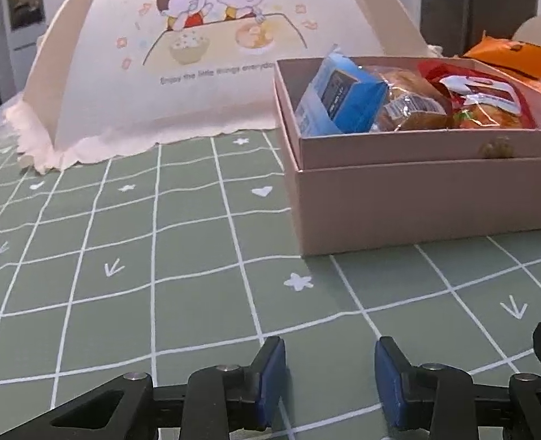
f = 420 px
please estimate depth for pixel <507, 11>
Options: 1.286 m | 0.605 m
1.286 m
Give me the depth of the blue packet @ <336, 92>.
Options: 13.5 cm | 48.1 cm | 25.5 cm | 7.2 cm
25.5 cm
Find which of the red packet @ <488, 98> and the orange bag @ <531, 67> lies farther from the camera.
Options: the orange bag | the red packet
the orange bag
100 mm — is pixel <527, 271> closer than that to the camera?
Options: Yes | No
No
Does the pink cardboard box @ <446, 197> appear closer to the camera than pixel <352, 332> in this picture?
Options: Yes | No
No
